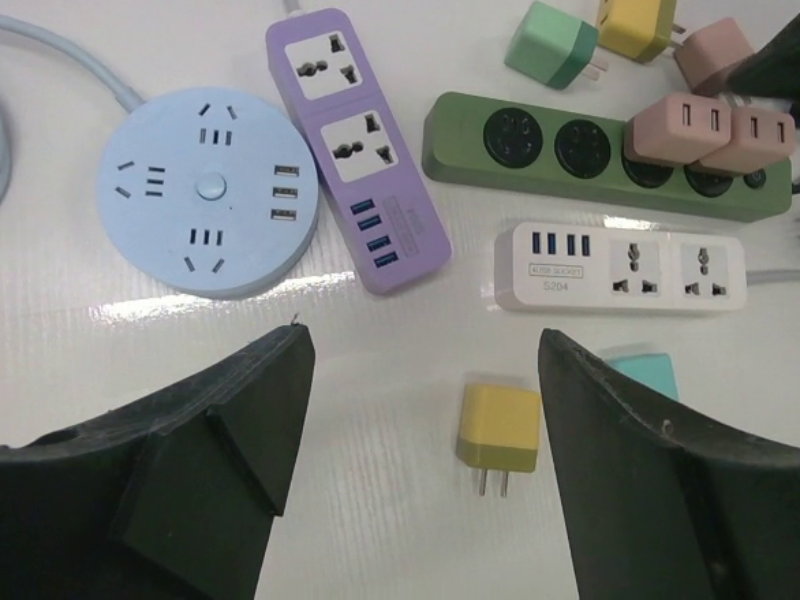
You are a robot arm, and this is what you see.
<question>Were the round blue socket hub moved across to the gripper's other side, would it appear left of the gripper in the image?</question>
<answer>No</answer>
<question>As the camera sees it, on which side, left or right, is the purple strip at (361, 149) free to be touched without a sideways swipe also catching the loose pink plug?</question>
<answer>Left</answer>
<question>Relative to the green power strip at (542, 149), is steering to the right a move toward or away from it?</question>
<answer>Toward</answer>
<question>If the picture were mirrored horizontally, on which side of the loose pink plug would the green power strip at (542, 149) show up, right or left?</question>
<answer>Right</answer>
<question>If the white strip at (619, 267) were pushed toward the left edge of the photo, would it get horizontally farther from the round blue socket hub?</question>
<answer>No</answer>
